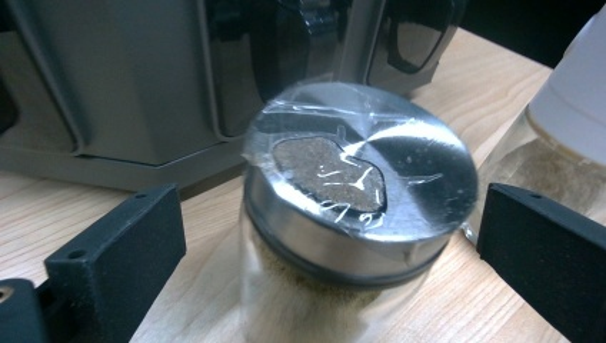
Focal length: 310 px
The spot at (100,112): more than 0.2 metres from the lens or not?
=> No.
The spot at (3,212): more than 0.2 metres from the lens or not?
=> No.
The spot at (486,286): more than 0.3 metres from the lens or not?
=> No.
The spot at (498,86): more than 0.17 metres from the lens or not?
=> Yes.
